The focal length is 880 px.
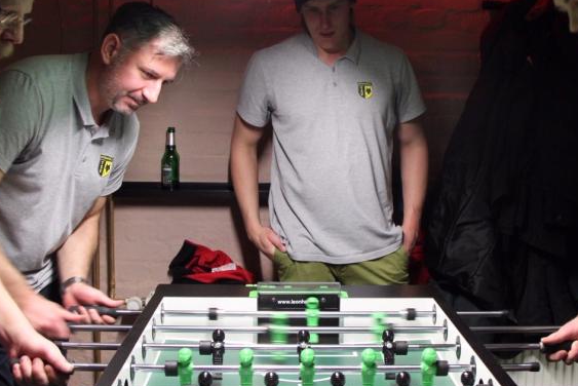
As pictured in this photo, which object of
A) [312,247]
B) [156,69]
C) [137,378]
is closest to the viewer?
[137,378]

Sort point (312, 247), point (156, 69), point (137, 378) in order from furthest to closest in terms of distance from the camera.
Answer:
point (312, 247) → point (156, 69) → point (137, 378)

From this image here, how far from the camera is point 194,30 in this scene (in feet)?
13.1

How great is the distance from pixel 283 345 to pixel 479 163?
182cm

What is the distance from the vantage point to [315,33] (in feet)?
11.7

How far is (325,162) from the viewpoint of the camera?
11.6ft

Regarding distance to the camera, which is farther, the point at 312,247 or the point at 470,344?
the point at 312,247

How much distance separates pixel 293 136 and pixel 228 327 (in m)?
1.45

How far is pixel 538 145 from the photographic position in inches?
143

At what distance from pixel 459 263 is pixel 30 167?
1732mm

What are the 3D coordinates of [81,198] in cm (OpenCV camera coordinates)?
(-73, 2, 313)

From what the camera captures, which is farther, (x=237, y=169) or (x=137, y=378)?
(x=237, y=169)

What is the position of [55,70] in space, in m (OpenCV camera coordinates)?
(-0.79, -0.42, 3.03)

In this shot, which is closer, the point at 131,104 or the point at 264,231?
the point at 131,104

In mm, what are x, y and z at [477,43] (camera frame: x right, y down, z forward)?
(876, -693, 4032)

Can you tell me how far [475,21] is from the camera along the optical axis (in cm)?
402

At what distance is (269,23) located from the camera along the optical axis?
3973 millimetres

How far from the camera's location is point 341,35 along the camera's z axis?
3.55 metres

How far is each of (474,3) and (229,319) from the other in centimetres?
227

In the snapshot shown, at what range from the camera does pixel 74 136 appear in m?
3.03

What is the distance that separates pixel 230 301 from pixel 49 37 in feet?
6.73

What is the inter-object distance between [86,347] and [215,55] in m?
2.15

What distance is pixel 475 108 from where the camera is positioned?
3760mm
